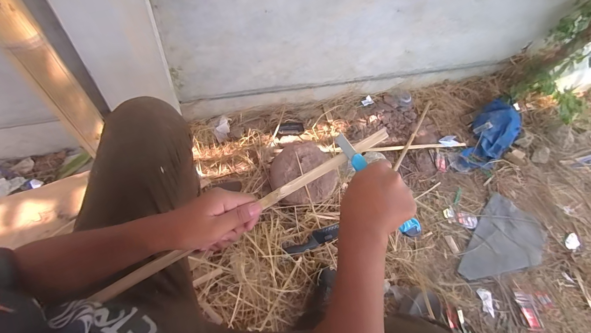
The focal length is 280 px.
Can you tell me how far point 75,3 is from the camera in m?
0.580

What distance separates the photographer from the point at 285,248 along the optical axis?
2.643ft

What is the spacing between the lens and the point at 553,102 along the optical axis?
4.207 ft

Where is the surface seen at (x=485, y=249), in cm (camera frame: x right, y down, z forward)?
(61.6, 26.8, 89.2)

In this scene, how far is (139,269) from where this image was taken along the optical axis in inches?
14.30

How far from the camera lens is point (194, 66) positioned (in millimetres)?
851

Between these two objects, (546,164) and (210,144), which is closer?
(210,144)

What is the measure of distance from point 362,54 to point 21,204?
118.2cm

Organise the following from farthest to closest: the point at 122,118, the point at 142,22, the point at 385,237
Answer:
the point at 142,22
the point at 122,118
the point at 385,237

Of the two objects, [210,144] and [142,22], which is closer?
[142,22]

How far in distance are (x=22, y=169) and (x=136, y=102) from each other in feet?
2.336

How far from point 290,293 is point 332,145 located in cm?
55.4

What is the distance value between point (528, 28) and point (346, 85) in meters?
0.799

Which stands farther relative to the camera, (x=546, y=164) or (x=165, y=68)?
(x=546, y=164)

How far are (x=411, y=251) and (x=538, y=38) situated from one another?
1130mm

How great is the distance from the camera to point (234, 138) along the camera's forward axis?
1054 mm

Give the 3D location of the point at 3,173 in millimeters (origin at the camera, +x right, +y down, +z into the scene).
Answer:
(-906, 22, 853)

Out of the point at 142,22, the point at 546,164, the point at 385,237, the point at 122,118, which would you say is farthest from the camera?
the point at 546,164

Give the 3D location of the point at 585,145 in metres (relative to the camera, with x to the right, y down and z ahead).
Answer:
(1.271, -0.093, 1.208)

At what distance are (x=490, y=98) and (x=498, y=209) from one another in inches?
23.67

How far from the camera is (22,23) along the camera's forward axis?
51.9cm

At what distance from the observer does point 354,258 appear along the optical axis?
0.347 metres

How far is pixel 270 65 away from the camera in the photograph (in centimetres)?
93.1
